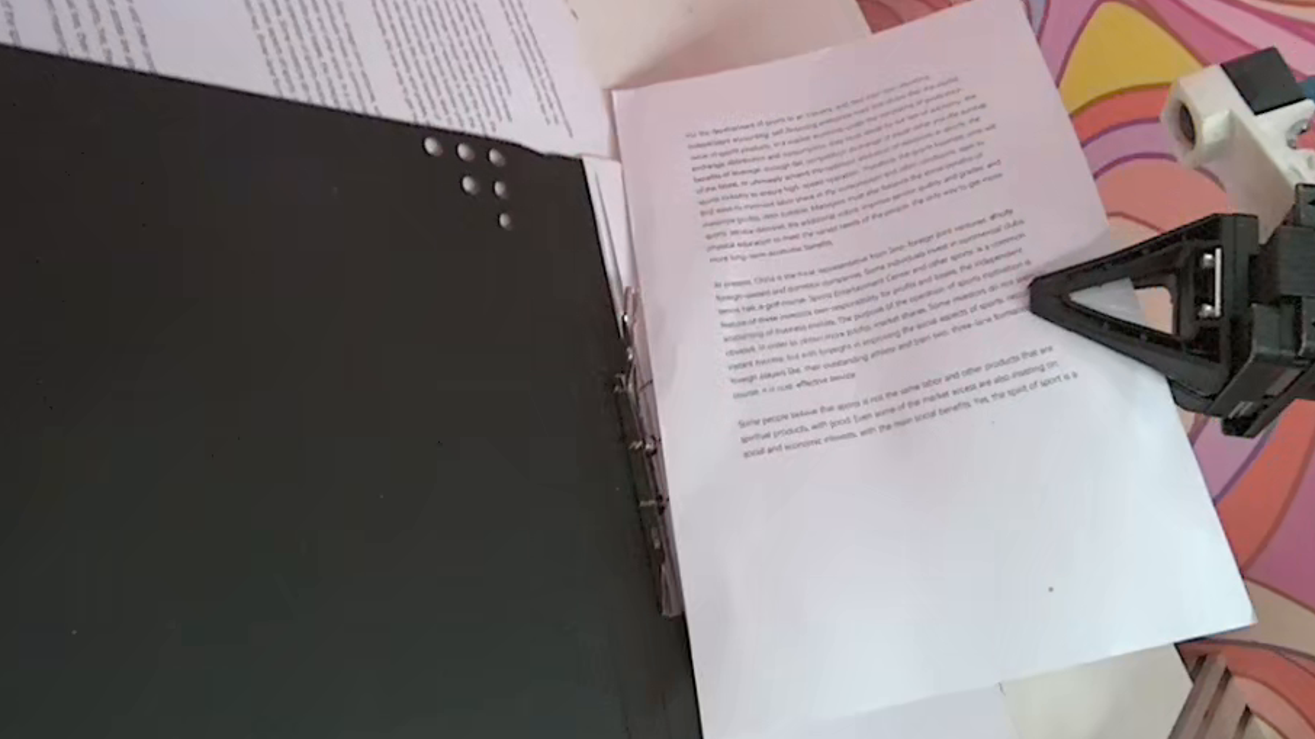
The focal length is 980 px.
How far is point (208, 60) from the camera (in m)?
0.367
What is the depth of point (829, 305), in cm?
46.6
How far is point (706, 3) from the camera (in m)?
0.608
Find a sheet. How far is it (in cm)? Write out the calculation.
Pixel: (942, 517)
Endpoints: (831, 50), (982, 685)
Size in pixels = sqrt((982 - 831)^2 + (685 - 50)^2) = 653 px
True size ≈ 30.2 cm
Distance = focal length * true size / size in pixels = 980 * 30.2 / 653 = 45.3 cm
